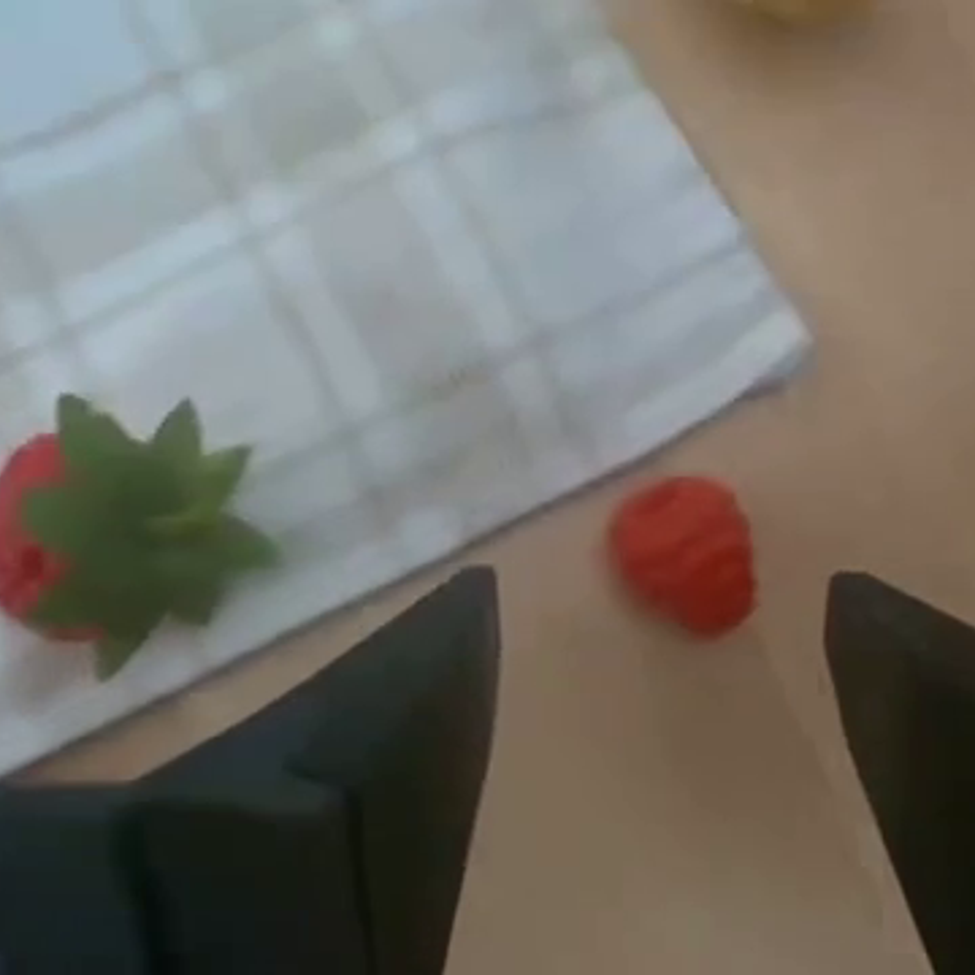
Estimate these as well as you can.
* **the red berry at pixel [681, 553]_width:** 1.0 inches
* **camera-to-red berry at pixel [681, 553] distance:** 5.7 inches
